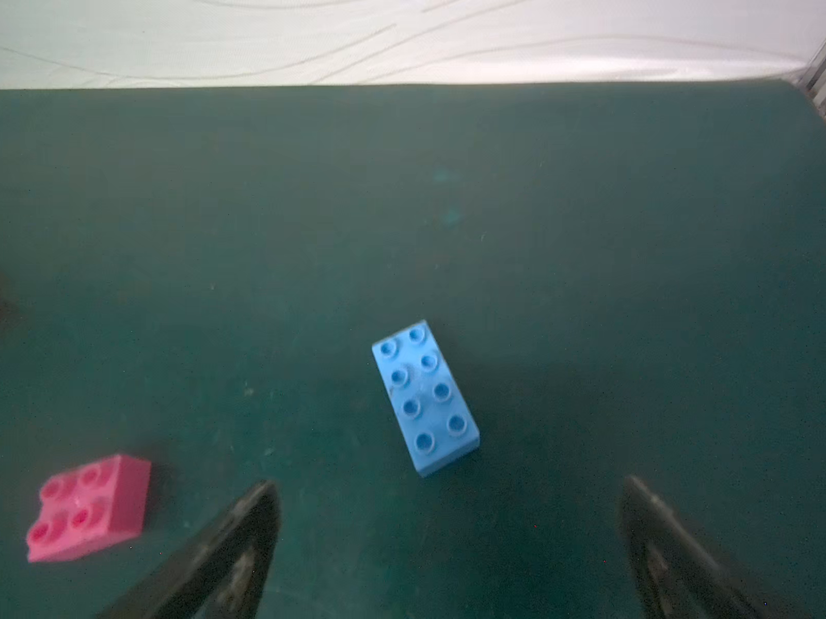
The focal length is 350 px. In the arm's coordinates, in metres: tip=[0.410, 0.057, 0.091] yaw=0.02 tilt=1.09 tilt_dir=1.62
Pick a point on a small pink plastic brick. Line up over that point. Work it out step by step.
Small pink plastic brick: at (93, 499)
Going straight down, the gripper lands at: (449, 532)
Offset right in the image ≈ -0.165 m
Offset up in the image ≈ 0.010 m
Image right, in the arm's axes = (cos(yaw), sin(yaw)) = (cos(0.02), sin(0.02)) = (1.000, 0.020)
Image up, in the arm's axes = (-sin(yaw), cos(yaw)) = (-0.020, 1.000)
Move = offset right × image right + offset up × image up = -0.165 × (1.000, 0.020) + 0.010 × (-0.020, 1.000) = (-0.165, 0.007) m
Goal = tip + move = (0.410, 0.057) + (-0.165, 0.007) = (0.245, 0.064) m
Distance to move = √((-0.165)² + 0.007²) = 0.165 m
Lined up before moving (within 0.02 m)? 0.165 ≥ 0.02, so no
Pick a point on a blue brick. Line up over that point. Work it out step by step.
Blue brick: at (434, 418)
Going straight down, the gripper lands at: (449, 532)
Offset right in the image ≈ -0.006 m
Offset up in the image ≈ 0.042 m
Image right, in the arm's axes = (cos(yaw), sin(yaw)) = (cos(0.02), sin(0.02)) = (1.000, 0.020)
Image up, in the arm's axes = (-sin(yaw), cos(yaw)) = (-0.020, 1.000)
Move = offset right × image right + offset up × image up = -0.006 × (1.000, 0.020) + 0.042 × (-0.020, 1.000) = (-0.007, 0.042) m
Goal = tip + move = (0.410, 0.057) + (-0.007, 0.042) = (0.403, 0.099) m
Distance to move = √((-0.007)² + 0.042²) = 0.043 m
Lined up before moving (within 0.02 m)? 0.043 ≥ 0.02, so no
